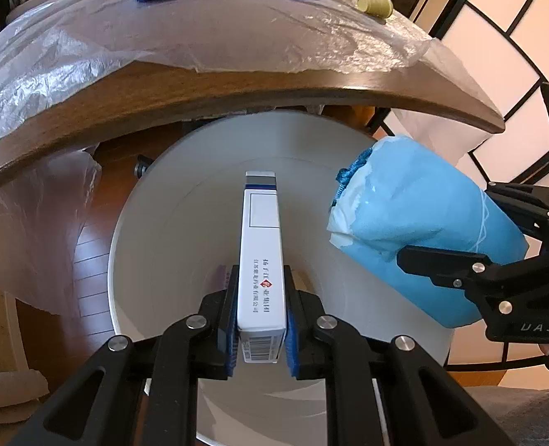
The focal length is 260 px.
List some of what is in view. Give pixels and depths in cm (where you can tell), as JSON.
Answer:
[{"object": "white medicine box", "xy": [261, 258], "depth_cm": 10.1}, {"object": "yellow spool", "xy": [376, 6]}, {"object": "wrinkled clear plastic sheet", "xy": [179, 31]}, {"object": "round white bin", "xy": [163, 243], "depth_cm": 15.6}, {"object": "dark wooden table", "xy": [220, 109], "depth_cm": 11.3}]

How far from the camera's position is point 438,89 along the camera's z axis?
165 mm

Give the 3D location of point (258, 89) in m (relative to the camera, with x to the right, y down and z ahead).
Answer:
(-0.007, -0.064, 0.109)

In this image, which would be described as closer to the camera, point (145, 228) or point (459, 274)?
point (459, 274)

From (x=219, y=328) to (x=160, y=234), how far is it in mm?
102

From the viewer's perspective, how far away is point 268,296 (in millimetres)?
90

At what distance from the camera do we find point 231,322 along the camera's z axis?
0.081 m

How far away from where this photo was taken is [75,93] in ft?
0.271

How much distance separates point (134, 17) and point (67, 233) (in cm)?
59.3

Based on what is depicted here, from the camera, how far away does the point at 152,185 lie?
158 millimetres

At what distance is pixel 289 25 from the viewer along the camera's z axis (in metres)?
0.145

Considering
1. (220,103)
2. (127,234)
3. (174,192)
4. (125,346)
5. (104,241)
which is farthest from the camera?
(104,241)

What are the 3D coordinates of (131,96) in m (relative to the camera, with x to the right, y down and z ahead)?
(-0.063, -0.056, 0.090)

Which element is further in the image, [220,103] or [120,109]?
[220,103]

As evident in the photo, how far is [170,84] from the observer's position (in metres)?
0.097

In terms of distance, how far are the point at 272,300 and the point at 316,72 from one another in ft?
0.397

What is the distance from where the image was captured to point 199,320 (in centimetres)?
7.8

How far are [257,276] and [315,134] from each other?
0.151m
